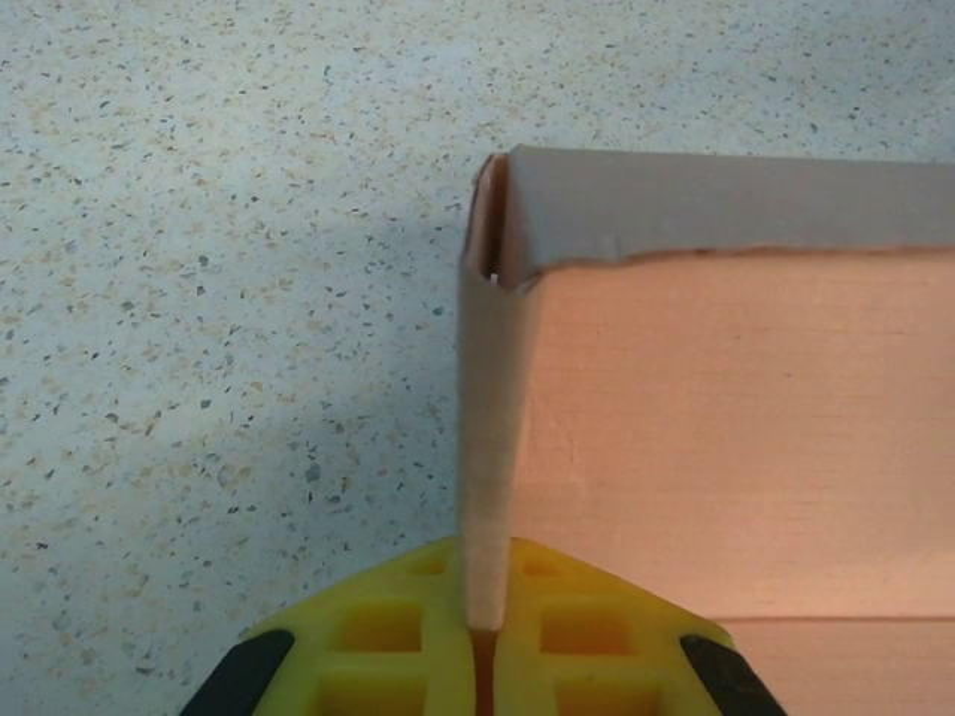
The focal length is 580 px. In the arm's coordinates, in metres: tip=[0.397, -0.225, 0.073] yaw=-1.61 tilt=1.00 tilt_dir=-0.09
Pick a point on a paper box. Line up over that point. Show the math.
Paper box: at (708, 342)
Where the gripper would land: (485, 570)
Offset right in the picture ≈ 0.033 m
Offset up in the picture ≈ 0.030 m
Picture right, in the arm's axes = (cos(yaw), sin(yaw)) = (cos(-1.61), sin(-1.61)) = (-0.039, -0.999)
Picture up, in the arm's axes = (-sin(yaw), cos(yaw)) = (0.999, -0.039)
Move = offset right * picture right + offset up * picture up = 0.033 * (-0.039, -0.999) + 0.030 * (0.999, -0.039) = (0.029, -0.034) m
Target = tip + move = (0.397, -0.225) + (0.029, -0.034) = (0.426, -0.259) m
Distance to move = sqrt(0.029^2 + (-0.034)^2) = 0.045 m
Already lined up (within 0.02 m)? 0.045 >= 0.02, so no
